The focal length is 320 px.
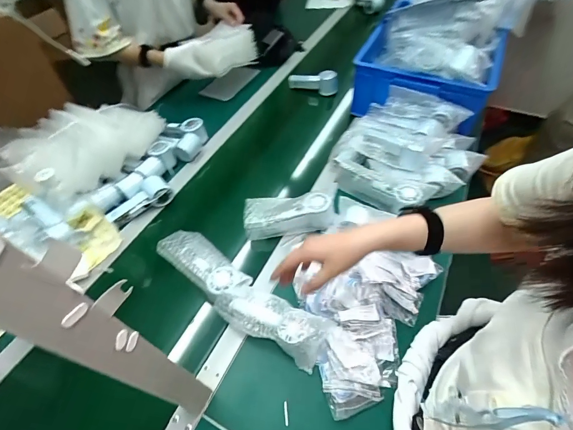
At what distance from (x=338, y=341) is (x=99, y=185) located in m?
0.655

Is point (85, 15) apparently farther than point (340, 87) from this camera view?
No

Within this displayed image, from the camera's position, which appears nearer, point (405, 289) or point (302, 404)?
point (302, 404)

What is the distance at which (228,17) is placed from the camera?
3.367ft

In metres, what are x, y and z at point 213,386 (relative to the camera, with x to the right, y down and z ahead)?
(-0.121, 0.285, 0.525)

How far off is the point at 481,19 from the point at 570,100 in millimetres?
1118

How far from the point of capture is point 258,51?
41.26 inches

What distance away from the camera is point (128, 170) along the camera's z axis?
80.8 centimetres

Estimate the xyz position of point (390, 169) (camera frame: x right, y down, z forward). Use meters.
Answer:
(0.242, -0.107, 0.737)

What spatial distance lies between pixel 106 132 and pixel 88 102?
0.951m

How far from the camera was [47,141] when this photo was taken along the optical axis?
713 millimetres

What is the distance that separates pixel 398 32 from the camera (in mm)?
844

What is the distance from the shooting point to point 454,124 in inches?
29.06

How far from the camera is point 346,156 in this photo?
0.776 meters

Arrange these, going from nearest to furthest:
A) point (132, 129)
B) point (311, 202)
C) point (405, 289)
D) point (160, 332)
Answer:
point (405, 289), point (311, 202), point (132, 129), point (160, 332)

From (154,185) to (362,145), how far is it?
50.9cm

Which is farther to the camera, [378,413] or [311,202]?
[311,202]

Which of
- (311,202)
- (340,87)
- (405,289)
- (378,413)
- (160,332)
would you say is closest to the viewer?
(378,413)

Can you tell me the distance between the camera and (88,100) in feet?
4.819

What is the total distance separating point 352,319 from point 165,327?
32.51 inches

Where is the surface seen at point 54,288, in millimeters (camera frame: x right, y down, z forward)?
(-146, 46, 198)

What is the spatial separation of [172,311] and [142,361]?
90.4 cm

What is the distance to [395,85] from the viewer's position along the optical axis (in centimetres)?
79.5
